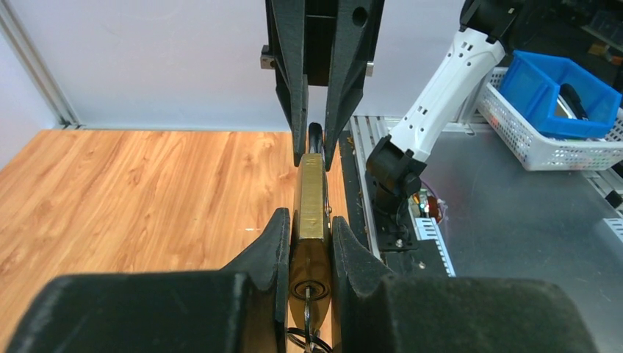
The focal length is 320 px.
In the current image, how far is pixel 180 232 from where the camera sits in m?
0.553

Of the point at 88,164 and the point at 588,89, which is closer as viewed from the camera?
the point at 88,164

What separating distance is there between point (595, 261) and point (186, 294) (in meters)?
0.717

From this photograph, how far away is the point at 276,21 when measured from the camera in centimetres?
16.7

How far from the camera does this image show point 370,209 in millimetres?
607

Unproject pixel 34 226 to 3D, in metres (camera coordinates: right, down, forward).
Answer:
(-0.493, 0.082, 0.547)

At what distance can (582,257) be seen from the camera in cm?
54.5

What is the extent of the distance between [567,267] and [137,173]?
0.820 meters

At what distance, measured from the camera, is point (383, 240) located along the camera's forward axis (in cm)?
55.3

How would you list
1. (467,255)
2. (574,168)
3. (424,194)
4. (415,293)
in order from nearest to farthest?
(415,293) → (467,255) → (424,194) → (574,168)

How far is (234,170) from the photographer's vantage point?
26.37 inches

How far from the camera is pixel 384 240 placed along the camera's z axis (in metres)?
0.553

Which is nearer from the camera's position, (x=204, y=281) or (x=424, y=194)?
(x=204, y=281)

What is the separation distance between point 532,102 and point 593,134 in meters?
0.140

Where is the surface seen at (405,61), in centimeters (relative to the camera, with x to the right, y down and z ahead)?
(20.7, -27.5, 73.5)

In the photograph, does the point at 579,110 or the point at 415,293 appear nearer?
the point at 415,293

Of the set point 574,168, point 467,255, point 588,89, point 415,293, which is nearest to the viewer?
point 415,293

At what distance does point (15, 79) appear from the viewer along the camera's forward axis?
675 mm

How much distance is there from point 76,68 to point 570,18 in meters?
4.884

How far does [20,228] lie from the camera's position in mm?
544

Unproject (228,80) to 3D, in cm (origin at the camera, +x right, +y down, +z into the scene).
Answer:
(-21.2, -23.6, 75.3)

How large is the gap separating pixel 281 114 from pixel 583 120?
68.6 centimetres

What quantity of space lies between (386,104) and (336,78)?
684mm
